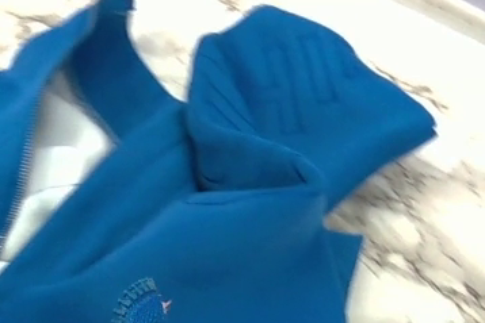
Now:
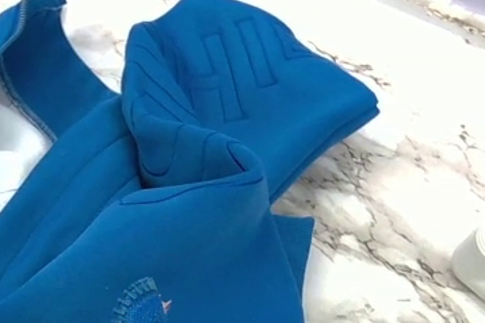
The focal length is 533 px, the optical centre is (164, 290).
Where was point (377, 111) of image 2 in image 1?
[434, 134]
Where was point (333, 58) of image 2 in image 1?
[393, 79]
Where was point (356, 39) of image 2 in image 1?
[417, 61]
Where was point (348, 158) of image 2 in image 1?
[401, 178]
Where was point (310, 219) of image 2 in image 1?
[359, 236]
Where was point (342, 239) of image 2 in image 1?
[389, 258]
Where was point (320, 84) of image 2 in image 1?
[379, 103]
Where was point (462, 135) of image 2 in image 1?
out of view
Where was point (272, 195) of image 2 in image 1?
[326, 209]
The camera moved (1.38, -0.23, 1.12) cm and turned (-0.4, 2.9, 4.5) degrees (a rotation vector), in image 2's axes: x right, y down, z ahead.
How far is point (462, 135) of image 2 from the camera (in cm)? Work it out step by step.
Match in image 1: out of view, so can't triangulate
Depth ≈ 39.2 cm
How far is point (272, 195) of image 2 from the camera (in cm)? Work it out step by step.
Match in image 1: (326, 209)
Lens distortion: small
Corrected for the turn = (326, 209) rotated by (0.4, -2.9, -4.5) degrees = (290, 195)
Parallax in x = 290 - 272 = 18 px
Pixels from centre = 290 - 164 = 126 px
Depth = (focal length · move right - pixels from centre · move ahead) / parallax = (533 · 1.38 - 126 · 1.12) / 18 = (735.54 - 141.12) / 18 = 594.42 / 18 = 33.0 cm
